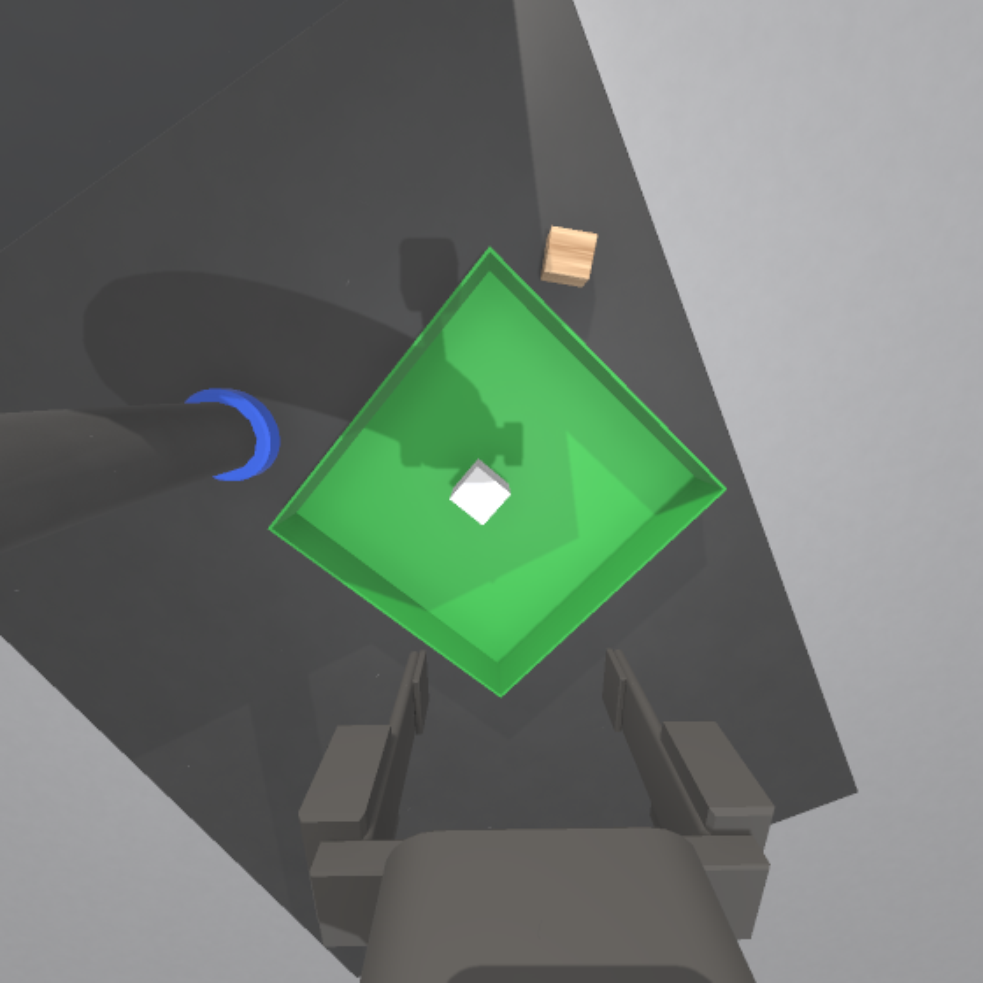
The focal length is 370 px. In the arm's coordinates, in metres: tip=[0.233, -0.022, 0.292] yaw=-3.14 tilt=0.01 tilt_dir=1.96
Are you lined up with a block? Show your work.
Block: at (567, 257)
Where the gripper would land: (497, 501)
Offset right in the image ≈ 0.060 m
Offset up in the image ≈ 0.212 m
Image right, in the arm's axes = (cos(yaw), sin(yaw)) = (cos(-3.14), sin(-3.14)) = (-1.000, -0.002)
Image up, in the arm's axes = (-sin(yaw), cos(yaw)) = (0.002, -1.000)
Move = offset right * image right + offset up * image up = 0.060 * (-1.000, -0.002) + 0.212 * (0.002, -1.000) = (-0.060, -0.212) m
Target = tip + move = (0.233, -0.022) + (-0.060, -0.212) = (0.173, -0.234) m
Length of the move = sqrt((-0.060)^2 + (-0.212)^2) = 0.220 m
Lined up (within 0.02 m)? 0.220 >= 0.02, so no
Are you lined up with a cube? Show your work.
Cube: at (480, 492)
Where the gripper would land: (497, 501)
Offset right in the image ≈ -0.017 m
Offset up in the image ≈ 0.009 m
Image right, in the arm's axes = (cos(yaw), sin(yaw)) = (cos(-3.14), sin(-3.14)) = (-1.000, -0.002)
Image up, in the arm's axes = (-sin(yaw), cos(yaw)) = (0.002, -1.000)
Move = offset right * image right + offset up * image up = -0.017 * (-1.000, -0.002) + 0.009 * (0.002, -1.000) = (0.017, -0.009) m
Target = tip + move = (0.233, -0.022) + (0.017, -0.009) = (0.250, -0.031) m
Length of the move = sqrt(0.017^2 + (-0.009)^2) = 0.019 m
Lined up (within 0.02 m)? 0.019 < 0.02, so yes
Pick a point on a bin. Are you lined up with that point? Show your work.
Bin: at (530, 437)
Where the gripper would land: (497, 501)
Offset right in the image ≈ 0.035 m
Offset up in the image ≈ 0.055 m
Image right, in the arm's axes = (cos(yaw), sin(yaw)) = (cos(-3.14), sin(-3.14)) = (-1.000, -0.002)
Image up, in the arm's axes = (-sin(yaw), cos(yaw)) = (0.002, -1.000)
Move = offset right * image right + offset up * image up = 0.035 * (-1.000, -0.002) + 0.055 * (0.002, -1.000) = (-0.035, -0.055) m
Target = tip + move = (0.233, -0.022) + (-0.035, -0.055) = (0.198, -0.077) m
Length of the move = sqrt((-0.035)^2 + (-0.055)^2) = 0.065 m
Lined up (within 0.02 m)? 0.065 >= 0.02, so no
